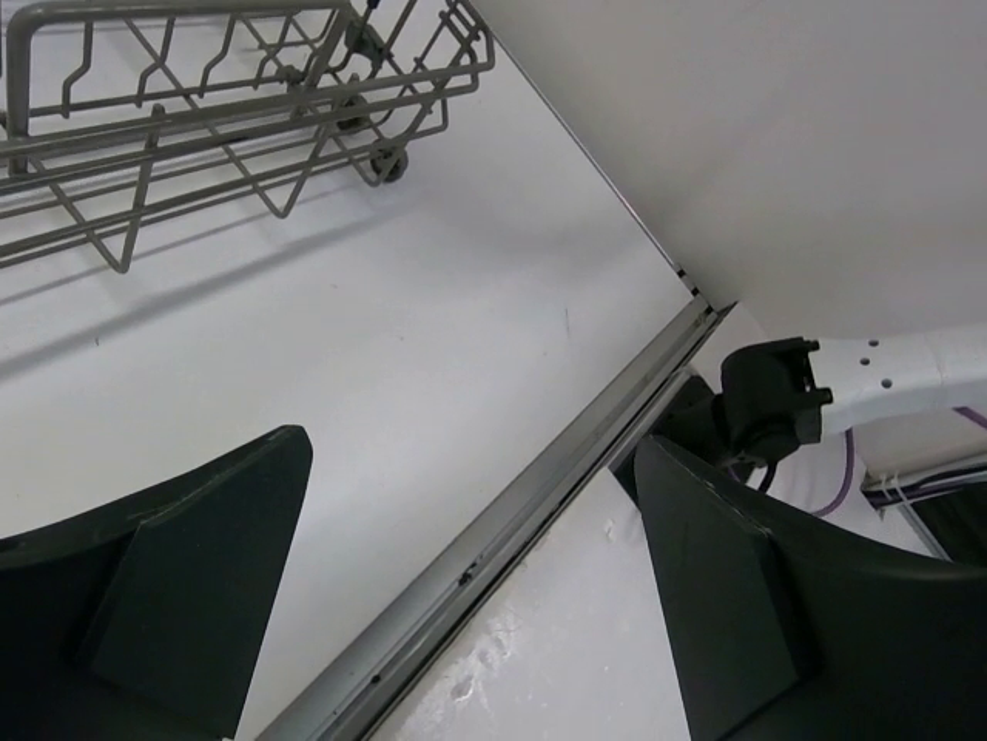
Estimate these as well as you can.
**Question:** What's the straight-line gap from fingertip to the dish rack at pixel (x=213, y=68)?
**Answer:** approx. 0.446 m

